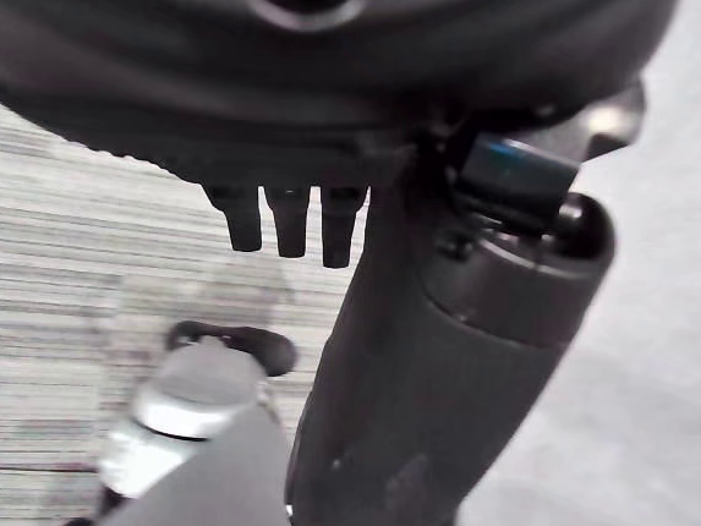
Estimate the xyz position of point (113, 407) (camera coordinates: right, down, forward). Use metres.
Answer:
(-0.346, 0.212, 0.518)

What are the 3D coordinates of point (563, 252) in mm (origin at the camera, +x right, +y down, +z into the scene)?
(33, -2, 59)

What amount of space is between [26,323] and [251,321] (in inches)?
12.16

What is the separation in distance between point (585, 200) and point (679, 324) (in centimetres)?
44.2

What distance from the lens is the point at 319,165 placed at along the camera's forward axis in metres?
0.064

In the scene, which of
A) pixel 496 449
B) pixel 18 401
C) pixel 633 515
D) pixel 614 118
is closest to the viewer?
pixel 614 118

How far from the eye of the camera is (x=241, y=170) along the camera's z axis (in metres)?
0.066

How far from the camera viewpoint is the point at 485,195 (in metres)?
0.052

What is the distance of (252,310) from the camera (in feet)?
1.944

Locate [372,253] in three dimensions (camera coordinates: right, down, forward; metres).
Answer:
(0.004, -0.002, 0.069)

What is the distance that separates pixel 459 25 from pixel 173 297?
0.595 meters

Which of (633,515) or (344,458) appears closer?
(344,458)

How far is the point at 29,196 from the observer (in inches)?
20.05

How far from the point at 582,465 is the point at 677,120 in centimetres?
41.6

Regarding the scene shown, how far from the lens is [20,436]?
18.89 inches

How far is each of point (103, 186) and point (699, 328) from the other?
75.7 centimetres

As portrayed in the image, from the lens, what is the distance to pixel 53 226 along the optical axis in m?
0.515

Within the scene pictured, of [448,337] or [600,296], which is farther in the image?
[600,296]

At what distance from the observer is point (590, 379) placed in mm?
466

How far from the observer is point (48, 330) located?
501 millimetres

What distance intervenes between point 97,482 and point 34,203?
41.1 centimetres

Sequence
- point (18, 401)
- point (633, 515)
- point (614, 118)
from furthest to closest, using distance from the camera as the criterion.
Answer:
1. point (18, 401)
2. point (633, 515)
3. point (614, 118)

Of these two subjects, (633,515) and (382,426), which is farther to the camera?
(633,515)
